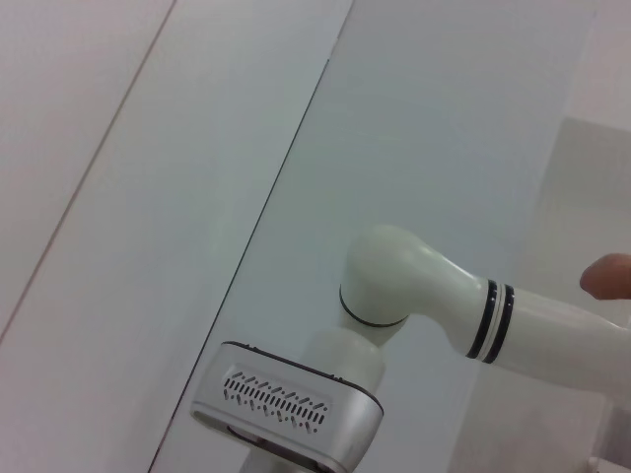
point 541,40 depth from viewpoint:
103 cm.
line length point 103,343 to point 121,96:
28 cm.
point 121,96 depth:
61 cm.
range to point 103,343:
69 cm.
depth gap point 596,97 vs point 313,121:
94 cm.
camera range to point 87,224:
61 cm.
